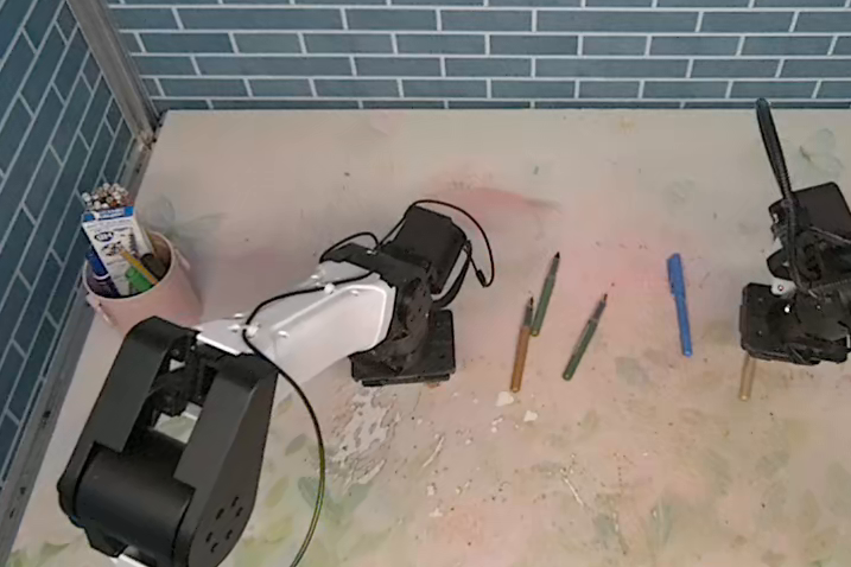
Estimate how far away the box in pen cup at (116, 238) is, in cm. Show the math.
Real span ~ 11.6 cm
Endpoints: (97, 185), (136, 292)
Span in pixels = sqrt((136 - 97)**2 + (292 - 185)**2) = 114 px
Focal length ~ 870 px
Distance from the camera = focal length * real span / span in pixels = 870 * 11.6 / 114 = 88.5 cm
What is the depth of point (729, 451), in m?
0.928
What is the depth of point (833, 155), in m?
1.204
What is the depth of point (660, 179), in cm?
115.7
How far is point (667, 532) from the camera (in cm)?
87.3
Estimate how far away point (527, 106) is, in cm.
125.7
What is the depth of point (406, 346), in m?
0.792
